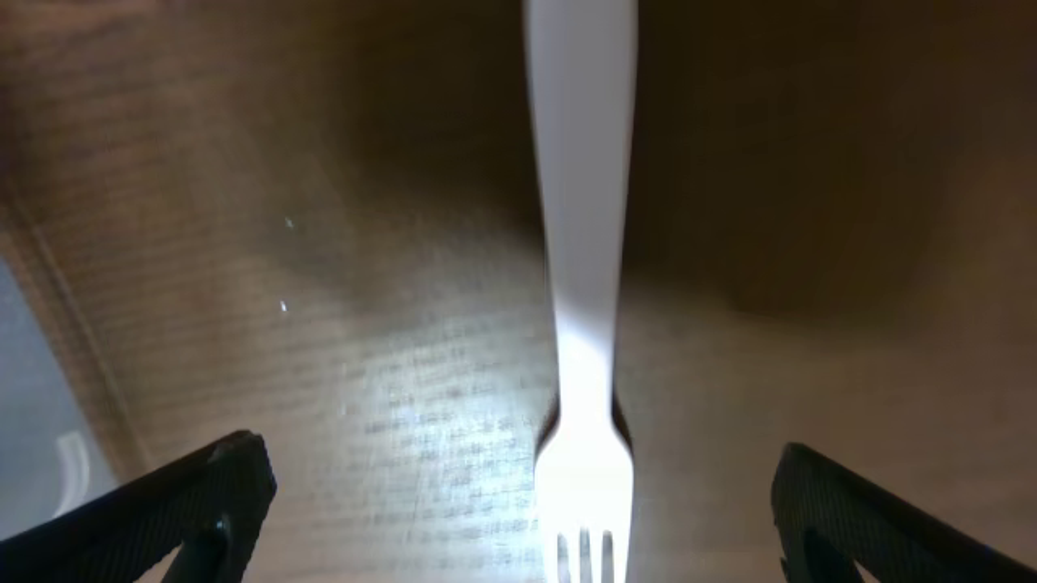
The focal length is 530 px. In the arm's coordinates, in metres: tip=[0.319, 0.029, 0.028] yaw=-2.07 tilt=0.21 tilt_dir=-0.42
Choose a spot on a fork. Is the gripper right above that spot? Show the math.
Fork: at (580, 31)
Going straight down, the gripper lands at: (517, 391)
Offset right in the picture ≈ 0.013 m
Offset up in the picture ≈ 0.085 m
Picture right, in the arm's axes = (cos(yaw), sin(yaw)) = (cos(-2.07), sin(-2.07)) = (-0.479, -0.878)
Picture up, in the arm's axes = (-sin(yaw), cos(yaw)) = (0.878, -0.479)
Move = offset right × picture right + offset up × picture up = 0.013 × (-0.479, -0.878) + 0.085 × (0.878, -0.479) = (0.068, -0.052) m
Goal = tip + move = (0.319, 0.029) + (0.068, -0.052) = (0.387, -0.023) m
Length of the move = √(0.068² + (-0.052)²) = 0.086 m
Lined up (within 0.02 m)? 0.086 ≥ 0.02, so no
